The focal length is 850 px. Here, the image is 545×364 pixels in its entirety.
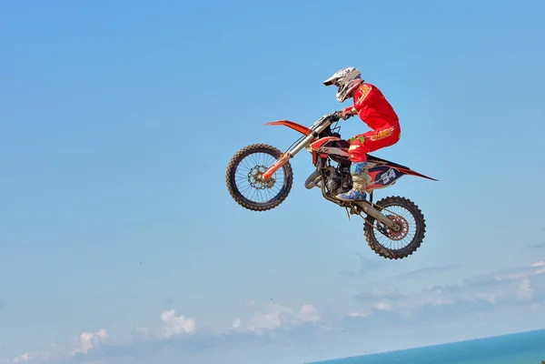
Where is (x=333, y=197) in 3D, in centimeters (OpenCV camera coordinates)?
(147, 36, 2038)

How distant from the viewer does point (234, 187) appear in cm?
2119

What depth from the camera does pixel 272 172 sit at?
2100cm

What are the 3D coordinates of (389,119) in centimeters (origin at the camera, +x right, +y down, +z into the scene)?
(274, -146, 1998)

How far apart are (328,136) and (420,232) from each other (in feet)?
10.7

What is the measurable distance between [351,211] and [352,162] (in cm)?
124

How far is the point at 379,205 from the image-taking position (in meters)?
20.9

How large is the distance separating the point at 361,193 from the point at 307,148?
5.66ft

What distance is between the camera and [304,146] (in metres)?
20.8

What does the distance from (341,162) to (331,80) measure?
202 centimetres

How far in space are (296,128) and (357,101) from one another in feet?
6.10

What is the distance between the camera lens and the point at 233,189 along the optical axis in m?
21.1

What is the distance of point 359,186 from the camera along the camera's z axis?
20266 mm

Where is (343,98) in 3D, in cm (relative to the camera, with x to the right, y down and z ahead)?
(167, -195, 1997)

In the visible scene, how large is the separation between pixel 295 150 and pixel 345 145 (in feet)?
4.06

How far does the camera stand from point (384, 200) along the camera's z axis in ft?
68.9

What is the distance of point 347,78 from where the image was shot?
65.0ft

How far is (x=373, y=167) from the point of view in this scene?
20641mm
